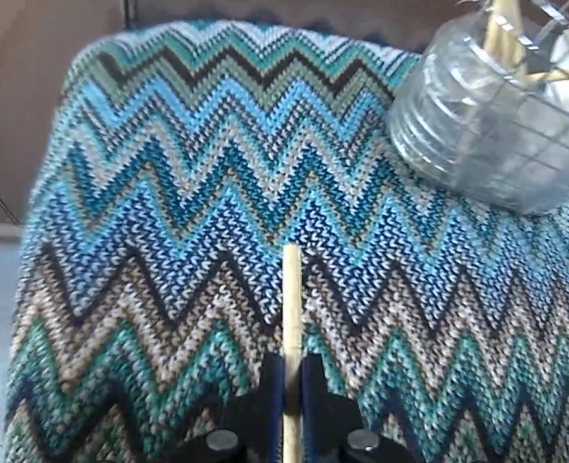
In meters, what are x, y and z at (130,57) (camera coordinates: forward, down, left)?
(0.223, -0.116, 0.101)

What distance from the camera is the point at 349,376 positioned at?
0.164m

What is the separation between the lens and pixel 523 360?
182 millimetres

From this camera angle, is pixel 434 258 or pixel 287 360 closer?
pixel 287 360

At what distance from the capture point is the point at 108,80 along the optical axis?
0.208 m

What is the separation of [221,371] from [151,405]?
3.4 centimetres

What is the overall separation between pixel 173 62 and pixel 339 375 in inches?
8.23

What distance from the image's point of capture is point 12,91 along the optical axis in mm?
297

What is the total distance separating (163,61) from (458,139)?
185 mm

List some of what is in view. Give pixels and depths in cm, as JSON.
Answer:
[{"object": "wooden chopstick", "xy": [293, 305], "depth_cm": 12.4}, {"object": "zigzag cloth", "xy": [198, 191], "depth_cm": 18.9}]

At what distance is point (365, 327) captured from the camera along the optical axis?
175 millimetres

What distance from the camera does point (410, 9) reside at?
25.1cm

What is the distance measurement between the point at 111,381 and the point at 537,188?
0.252 meters

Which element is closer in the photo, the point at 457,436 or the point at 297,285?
the point at 297,285

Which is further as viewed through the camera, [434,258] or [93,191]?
[434,258]

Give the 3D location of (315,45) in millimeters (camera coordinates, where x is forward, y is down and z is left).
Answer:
(259, -135, -21)

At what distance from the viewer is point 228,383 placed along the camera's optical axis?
153 mm

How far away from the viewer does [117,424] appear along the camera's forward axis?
13.5cm
